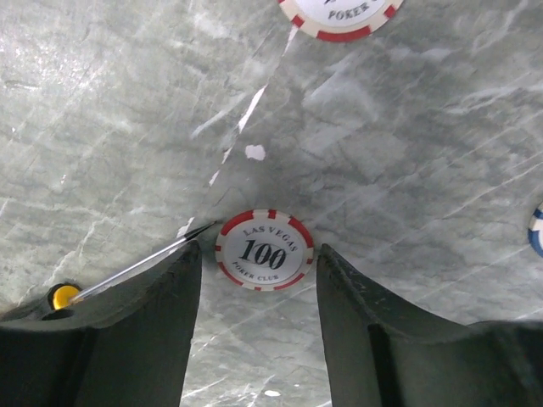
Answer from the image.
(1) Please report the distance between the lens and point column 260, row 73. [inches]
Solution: Somewhere near 4.6 in.
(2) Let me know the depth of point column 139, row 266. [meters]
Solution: Approximately 0.158 m.
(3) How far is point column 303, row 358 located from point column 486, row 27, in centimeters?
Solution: Around 16.0 cm, point to point.
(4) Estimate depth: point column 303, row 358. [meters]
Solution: 0.186 m or so.
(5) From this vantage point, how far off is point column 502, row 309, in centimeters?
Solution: The depth is 16.6 cm.
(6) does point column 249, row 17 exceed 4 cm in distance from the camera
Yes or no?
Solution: yes
